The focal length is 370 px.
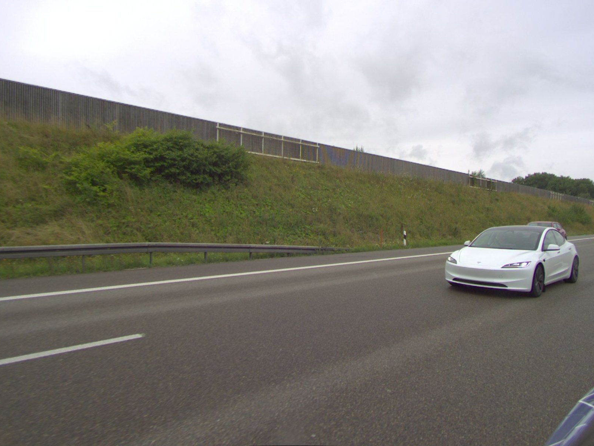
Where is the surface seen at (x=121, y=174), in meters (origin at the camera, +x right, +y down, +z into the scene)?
(-8.84, -2.34, 18.53)

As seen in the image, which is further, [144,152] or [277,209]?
[277,209]

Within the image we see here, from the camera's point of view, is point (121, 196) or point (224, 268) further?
point (121, 196)

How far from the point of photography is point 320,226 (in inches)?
909

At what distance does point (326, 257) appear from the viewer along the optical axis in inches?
585

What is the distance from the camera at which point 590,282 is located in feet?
30.5

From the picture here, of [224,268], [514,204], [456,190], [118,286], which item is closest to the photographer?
[118,286]

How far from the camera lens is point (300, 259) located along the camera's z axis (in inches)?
547

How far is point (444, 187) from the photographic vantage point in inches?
1752

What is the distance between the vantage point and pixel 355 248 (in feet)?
61.7

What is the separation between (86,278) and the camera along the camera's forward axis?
940 centimetres

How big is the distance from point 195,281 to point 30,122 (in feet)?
53.4

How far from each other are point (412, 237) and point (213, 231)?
14.9 meters

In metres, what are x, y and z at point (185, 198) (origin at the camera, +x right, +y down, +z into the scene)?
(-5.79, -1.23, 19.11)

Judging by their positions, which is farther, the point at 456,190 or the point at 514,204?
the point at 514,204

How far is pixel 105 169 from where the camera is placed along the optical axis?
1699cm

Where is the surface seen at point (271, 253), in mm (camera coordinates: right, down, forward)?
(-1095, 1269, 15953)

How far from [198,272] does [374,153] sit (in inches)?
1281

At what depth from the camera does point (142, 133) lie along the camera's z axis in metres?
19.9

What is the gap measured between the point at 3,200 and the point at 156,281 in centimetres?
927

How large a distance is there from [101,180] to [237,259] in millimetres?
7804

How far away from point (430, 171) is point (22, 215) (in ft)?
144

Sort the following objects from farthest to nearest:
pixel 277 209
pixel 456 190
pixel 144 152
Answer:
pixel 456 190
pixel 277 209
pixel 144 152
